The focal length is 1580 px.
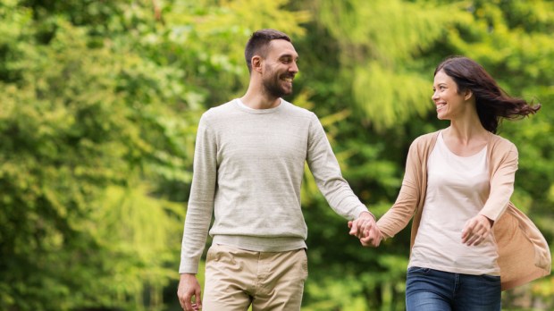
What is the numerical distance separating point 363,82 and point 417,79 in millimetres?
1006

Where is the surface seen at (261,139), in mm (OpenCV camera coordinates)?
(-66, -66, 6664)

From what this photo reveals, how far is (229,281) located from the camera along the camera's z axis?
21.7ft

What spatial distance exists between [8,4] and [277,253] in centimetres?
895

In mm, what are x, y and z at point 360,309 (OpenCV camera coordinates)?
(1387, 2558, 26215)

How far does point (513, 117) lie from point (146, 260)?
14.3 meters

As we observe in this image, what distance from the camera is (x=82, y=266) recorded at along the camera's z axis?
20.0 meters

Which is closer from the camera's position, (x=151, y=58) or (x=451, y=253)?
(x=451, y=253)

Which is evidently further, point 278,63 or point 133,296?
point 133,296

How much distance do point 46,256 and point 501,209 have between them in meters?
13.1

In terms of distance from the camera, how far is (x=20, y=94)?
53.0ft

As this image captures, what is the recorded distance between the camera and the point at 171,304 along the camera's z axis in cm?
3147

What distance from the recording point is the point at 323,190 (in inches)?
275

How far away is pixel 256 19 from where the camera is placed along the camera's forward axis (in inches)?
903

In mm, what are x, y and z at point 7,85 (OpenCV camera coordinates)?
(-2859, -744, 16760)

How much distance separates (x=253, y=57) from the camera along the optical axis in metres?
6.88

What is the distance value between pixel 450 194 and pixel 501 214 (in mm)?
278

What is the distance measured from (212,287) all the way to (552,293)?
20.1 m

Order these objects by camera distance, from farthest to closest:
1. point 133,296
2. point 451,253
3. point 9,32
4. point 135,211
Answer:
point 133,296 → point 135,211 → point 9,32 → point 451,253

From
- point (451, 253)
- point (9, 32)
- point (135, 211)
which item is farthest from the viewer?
point (135, 211)

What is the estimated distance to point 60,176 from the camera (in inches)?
675

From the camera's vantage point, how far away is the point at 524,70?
2948cm

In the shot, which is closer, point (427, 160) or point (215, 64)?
point (427, 160)
